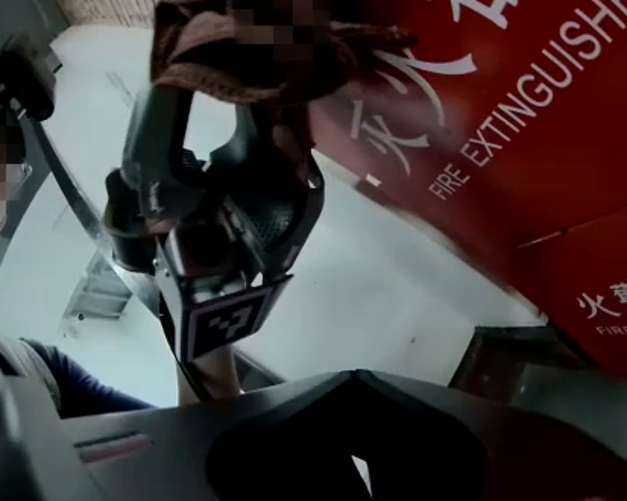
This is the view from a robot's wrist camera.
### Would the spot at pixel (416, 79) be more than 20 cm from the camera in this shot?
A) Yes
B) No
B

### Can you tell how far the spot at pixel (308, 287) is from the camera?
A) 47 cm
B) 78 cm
A

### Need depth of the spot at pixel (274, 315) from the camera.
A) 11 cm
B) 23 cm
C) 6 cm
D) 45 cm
D

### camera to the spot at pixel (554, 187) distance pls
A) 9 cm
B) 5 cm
A

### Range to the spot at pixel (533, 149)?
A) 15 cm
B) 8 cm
B

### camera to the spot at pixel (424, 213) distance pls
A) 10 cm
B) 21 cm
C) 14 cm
B

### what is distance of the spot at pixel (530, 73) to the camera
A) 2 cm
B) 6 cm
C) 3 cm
B

